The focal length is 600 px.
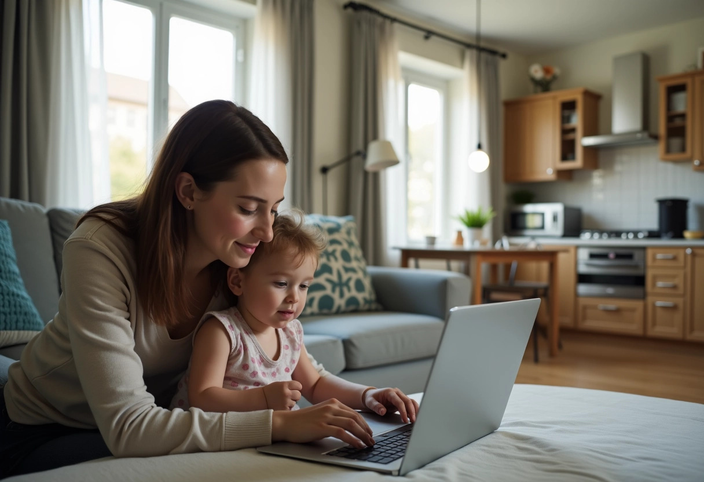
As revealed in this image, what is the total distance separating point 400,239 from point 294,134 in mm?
1306

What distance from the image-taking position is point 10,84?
9.05 ft

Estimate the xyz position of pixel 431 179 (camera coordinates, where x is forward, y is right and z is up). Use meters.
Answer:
(5.62, 0.75, 0.58)

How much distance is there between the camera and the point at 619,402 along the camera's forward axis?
104cm

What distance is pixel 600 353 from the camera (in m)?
4.54

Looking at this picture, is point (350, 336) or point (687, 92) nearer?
point (350, 336)

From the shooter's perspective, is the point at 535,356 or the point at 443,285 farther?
the point at 535,356

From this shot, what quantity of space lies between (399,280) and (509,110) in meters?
3.50

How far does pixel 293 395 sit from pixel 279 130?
3.13 m

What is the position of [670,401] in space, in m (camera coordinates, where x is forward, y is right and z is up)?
(1.07, 0.57, -0.29)

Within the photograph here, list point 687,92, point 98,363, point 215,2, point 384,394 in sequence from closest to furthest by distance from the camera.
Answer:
point 98,363
point 384,394
point 215,2
point 687,92

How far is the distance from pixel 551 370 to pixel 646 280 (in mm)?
1532

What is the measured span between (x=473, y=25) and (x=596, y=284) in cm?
250

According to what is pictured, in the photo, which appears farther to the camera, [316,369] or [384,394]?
[316,369]

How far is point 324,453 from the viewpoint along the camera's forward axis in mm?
814

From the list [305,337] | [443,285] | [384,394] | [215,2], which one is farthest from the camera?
[215,2]

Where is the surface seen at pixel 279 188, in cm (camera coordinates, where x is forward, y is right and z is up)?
(111, -13, 10)

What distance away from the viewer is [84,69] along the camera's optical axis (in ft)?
10.0

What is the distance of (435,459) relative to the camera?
788 mm

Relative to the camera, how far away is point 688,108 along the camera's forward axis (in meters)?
4.89

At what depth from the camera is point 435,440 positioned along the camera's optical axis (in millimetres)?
776

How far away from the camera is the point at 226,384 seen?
113 centimetres

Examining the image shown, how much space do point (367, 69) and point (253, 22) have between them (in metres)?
0.93
